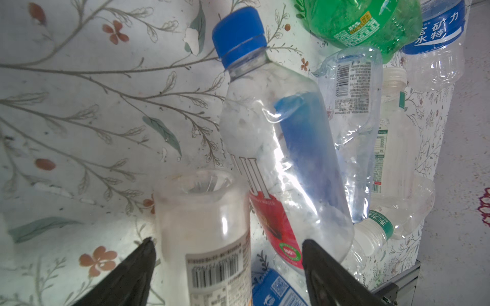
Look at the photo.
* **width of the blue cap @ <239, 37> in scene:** 3.0 cm.
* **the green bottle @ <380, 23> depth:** 14.4 cm.
